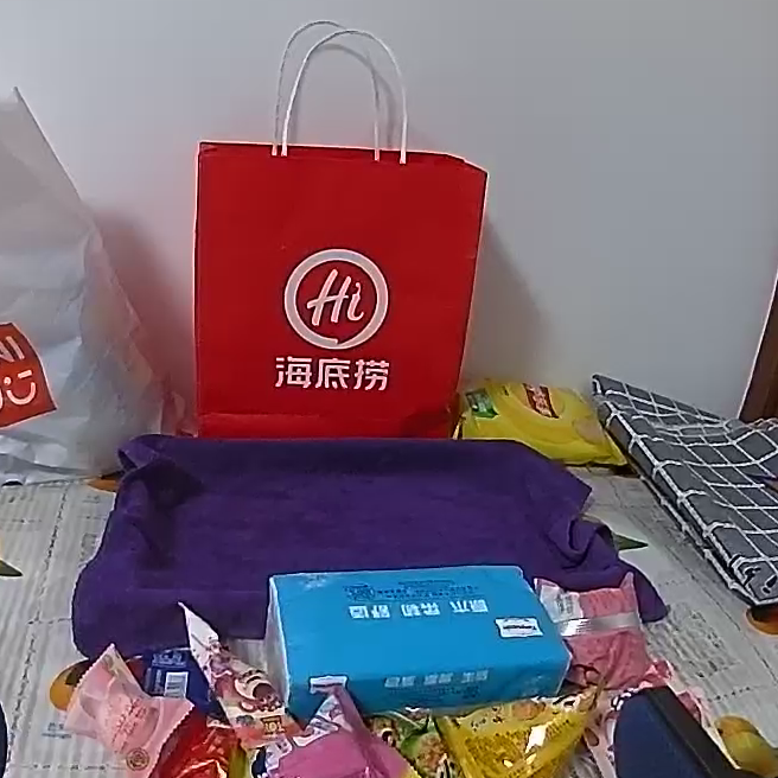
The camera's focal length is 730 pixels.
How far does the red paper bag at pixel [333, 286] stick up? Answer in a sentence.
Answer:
I'd say 261mm.
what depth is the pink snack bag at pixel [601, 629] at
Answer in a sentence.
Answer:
It's 403mm away.
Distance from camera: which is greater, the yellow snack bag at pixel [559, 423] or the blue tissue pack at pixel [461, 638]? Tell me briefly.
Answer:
The yellow snack bag, I'd say.
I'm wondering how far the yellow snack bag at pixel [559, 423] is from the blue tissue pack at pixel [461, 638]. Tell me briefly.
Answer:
377mm or so.
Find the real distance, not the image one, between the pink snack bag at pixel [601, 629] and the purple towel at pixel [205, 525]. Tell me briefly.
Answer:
297mm or so.
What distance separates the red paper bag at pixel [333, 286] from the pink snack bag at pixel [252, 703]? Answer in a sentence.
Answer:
That's roughly 351mm.
